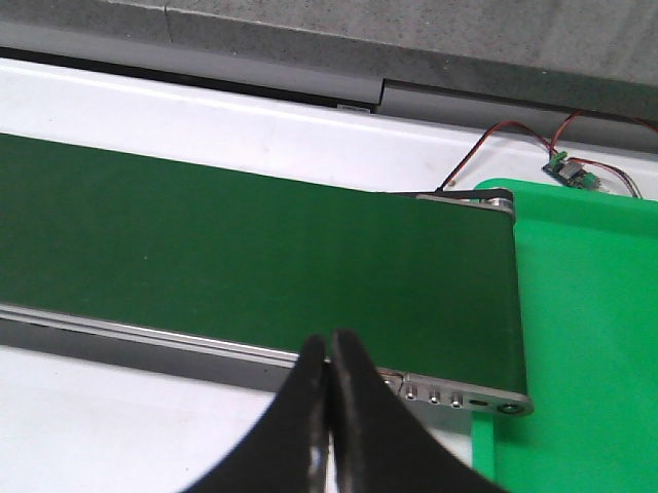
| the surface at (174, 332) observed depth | 32.2 cm. |
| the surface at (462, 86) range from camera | 51.2 cm. |
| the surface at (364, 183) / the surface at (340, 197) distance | 11.0 cm. |
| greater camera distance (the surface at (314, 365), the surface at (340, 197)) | The surface at (340, 197). |
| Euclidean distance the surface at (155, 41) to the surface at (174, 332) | 34.1 cm. |
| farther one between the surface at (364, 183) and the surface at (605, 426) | The surface at (364, 183). |
